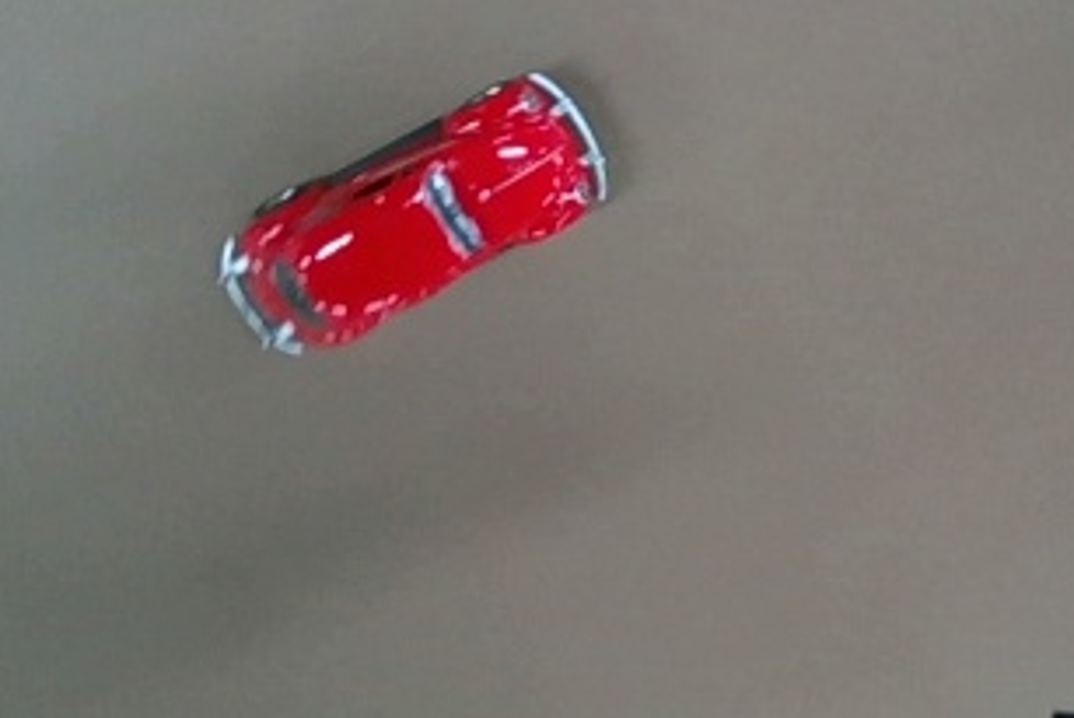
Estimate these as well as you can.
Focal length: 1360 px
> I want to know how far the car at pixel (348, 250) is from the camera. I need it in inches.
15.2 in, roughly.
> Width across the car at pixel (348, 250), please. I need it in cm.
Approximately 4.6 cm.
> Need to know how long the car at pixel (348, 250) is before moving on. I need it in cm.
Probably 12.1 cm.
